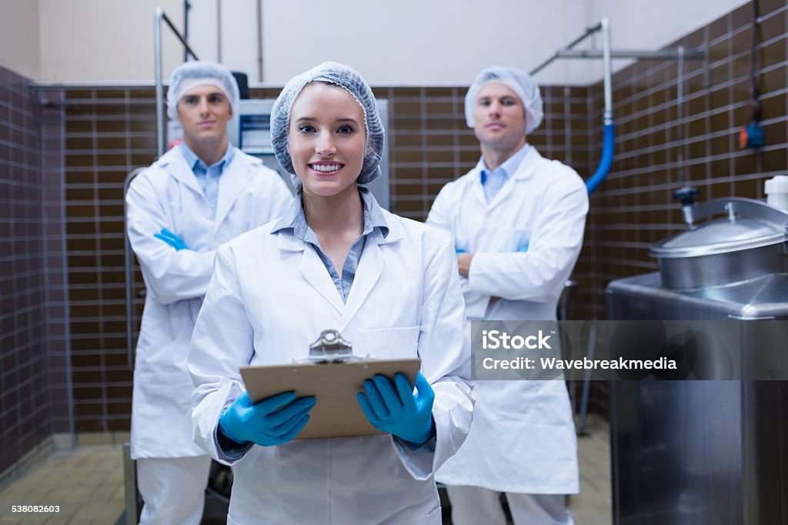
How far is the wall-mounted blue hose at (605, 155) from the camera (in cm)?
267.8
